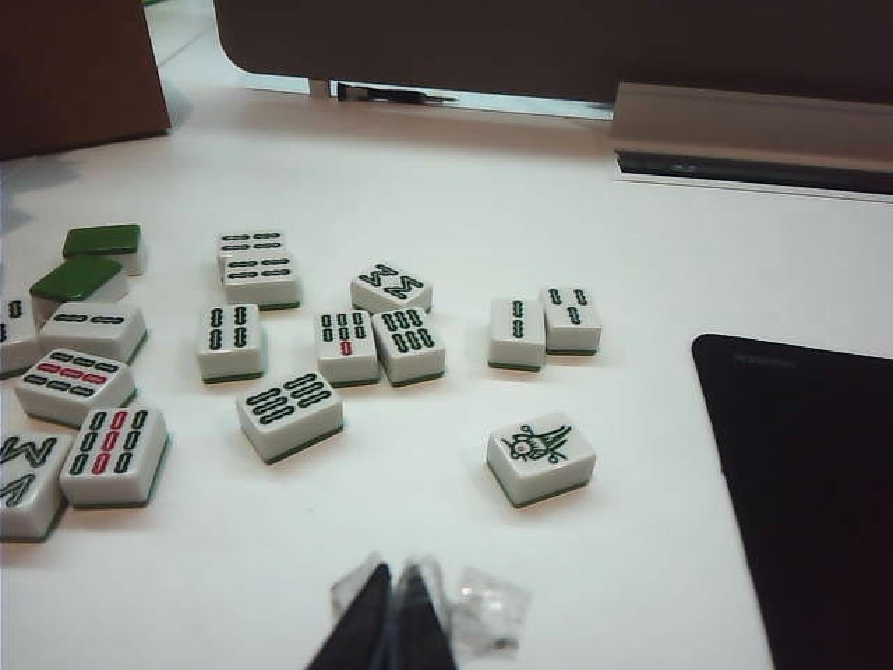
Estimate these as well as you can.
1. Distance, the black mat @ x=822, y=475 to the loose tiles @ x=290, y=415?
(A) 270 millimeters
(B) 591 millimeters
A
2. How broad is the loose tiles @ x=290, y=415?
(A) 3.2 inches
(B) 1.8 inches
B
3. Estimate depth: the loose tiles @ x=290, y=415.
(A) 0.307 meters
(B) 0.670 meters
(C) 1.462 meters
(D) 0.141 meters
A
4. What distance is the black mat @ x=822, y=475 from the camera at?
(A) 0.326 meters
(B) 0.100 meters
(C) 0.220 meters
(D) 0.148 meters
A
